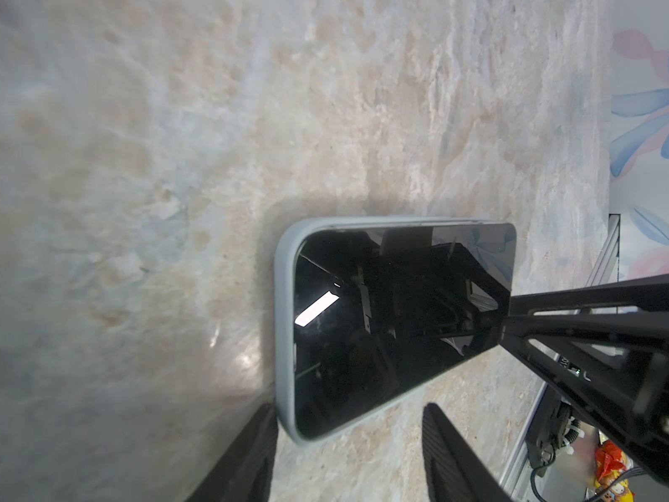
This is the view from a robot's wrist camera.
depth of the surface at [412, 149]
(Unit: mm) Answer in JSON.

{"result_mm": 129}

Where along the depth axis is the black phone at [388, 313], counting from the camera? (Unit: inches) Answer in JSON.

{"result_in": 4.2}

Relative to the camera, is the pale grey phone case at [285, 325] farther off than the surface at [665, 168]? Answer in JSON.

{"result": false}

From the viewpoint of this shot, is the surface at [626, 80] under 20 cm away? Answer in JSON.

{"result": false}

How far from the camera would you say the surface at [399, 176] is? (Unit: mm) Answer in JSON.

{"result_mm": 125}

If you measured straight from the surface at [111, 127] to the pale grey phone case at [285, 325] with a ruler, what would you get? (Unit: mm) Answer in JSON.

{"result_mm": 63}

